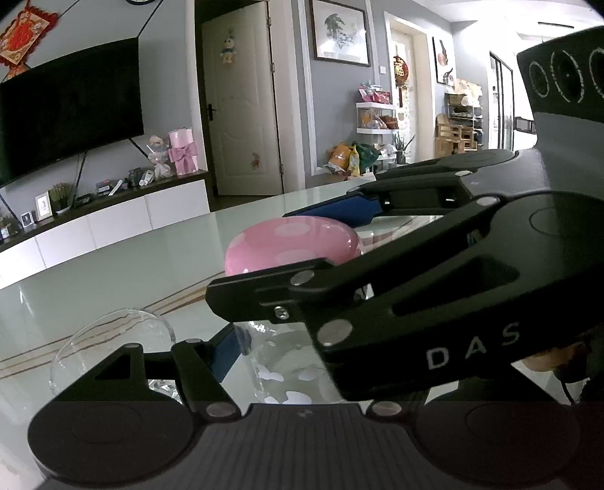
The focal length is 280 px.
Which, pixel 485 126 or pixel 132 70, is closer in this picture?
pixel 132 70

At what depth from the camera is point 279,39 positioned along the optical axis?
5.588 ft

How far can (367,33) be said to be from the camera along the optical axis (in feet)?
6.613

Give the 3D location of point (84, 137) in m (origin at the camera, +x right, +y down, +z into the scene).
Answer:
(-1.447, -0.788, 1.246)

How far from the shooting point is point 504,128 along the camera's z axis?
2.503 metres

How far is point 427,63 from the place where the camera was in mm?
2335

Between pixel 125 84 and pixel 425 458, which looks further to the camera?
pixel 125 84

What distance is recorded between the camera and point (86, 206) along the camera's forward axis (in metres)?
1.247

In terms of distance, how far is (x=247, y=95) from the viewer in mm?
2011

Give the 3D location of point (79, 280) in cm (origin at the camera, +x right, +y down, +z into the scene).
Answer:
(-37.8, 3.6, 34.6)

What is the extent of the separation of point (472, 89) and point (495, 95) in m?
0.330

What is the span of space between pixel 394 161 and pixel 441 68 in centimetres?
144.7

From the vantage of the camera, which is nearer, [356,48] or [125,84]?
[125,84]

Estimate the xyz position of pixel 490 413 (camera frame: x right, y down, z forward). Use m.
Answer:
(0.045, 0.038, 0.049)

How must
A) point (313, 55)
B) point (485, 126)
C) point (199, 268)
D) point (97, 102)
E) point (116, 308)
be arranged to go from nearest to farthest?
1. point (116, 308)
2. point (199, 268)
3. point (97, 102)
4. point (313, 55)
5. point (485, 126)

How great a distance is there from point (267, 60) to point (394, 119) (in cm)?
130.3

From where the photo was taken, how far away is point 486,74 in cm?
228.5

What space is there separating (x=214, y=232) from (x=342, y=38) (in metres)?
2.444

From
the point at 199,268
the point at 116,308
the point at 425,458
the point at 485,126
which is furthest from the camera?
the point at 485,126

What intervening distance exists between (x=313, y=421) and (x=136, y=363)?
0.060 meters

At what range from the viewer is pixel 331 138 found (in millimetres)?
2184

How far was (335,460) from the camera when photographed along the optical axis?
0.044 metres

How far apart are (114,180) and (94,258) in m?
1.518
